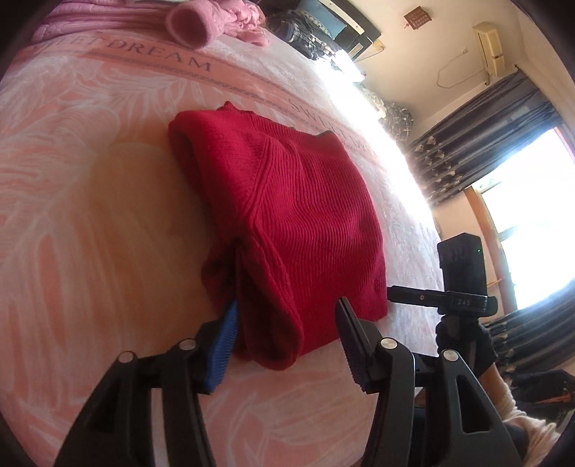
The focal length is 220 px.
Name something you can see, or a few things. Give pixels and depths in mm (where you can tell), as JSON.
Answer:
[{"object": "red knit sweater", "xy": [288, 215], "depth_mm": 175}, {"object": "bed", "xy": [210, 87], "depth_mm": 244}, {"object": "pink blanket", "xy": [90, 215]}]

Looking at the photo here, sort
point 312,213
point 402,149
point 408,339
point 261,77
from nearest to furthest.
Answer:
point 312,213, point 408,339, point 261,77, point 402,149

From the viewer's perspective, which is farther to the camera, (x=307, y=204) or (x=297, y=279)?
(x=307, y=204)

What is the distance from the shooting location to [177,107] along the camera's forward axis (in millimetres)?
192

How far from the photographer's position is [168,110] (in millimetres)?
183

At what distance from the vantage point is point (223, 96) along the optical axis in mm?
253

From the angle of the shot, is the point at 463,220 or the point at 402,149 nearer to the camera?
the point at 463,220

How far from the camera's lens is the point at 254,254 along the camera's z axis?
0.431ft

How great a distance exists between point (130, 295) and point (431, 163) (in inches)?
115.46

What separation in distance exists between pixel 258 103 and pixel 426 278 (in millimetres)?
519

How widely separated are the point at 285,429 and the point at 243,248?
14.3 cm

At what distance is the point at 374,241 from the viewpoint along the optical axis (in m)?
0.242

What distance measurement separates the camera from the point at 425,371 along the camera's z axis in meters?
0.062

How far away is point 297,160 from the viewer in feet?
0.698

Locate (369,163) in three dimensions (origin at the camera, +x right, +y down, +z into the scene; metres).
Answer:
(0.206, -0.203, 0.501)

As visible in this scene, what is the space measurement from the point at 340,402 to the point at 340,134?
518 millimetres

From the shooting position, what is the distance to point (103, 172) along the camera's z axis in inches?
4.68

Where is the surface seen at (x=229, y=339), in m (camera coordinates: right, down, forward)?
(-0.027, 0.044, 0.094)
